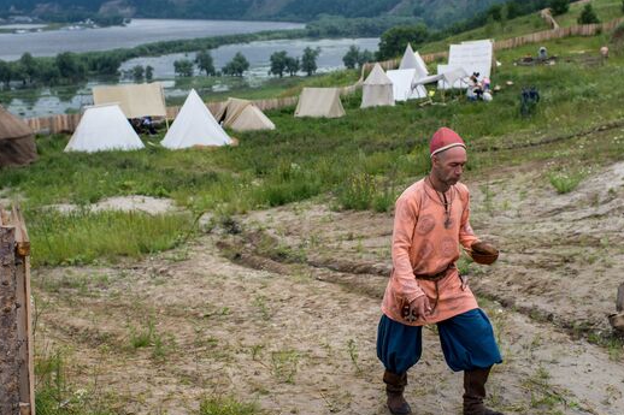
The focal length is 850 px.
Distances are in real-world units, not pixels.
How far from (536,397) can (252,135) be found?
20209mm

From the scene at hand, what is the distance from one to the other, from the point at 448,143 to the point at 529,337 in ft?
7.35

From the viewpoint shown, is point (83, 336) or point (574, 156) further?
point (574, 156)

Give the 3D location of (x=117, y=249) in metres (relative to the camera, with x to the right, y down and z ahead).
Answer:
(-2.41, 0.52, 10.57)

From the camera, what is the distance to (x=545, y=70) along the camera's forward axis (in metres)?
31.6

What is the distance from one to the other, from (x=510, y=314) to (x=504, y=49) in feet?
126

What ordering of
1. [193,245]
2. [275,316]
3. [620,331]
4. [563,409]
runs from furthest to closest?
[193,245] → [275,316] → [620,331] → [563,409]

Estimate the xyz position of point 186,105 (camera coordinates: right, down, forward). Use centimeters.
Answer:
(-359, -292, 2427)

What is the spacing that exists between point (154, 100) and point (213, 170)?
34.8ft

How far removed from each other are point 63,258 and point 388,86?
69.6 ft

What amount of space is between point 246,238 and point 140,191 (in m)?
5.20

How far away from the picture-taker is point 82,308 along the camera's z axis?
828 cm

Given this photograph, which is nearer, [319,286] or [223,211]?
[319,286]

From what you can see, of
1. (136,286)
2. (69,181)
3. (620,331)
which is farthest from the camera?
(69,181)

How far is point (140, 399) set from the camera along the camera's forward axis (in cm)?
555

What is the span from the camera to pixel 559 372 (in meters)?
5.84

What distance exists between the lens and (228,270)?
9.49 m

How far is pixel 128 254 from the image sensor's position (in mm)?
10518

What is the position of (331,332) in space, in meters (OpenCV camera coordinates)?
(0.17, 1.04, 6.98)

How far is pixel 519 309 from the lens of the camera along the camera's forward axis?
23.3 ft

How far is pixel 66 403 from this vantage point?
5059mm

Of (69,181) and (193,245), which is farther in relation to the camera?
(69,181)

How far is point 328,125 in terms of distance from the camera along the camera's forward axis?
25567 mm
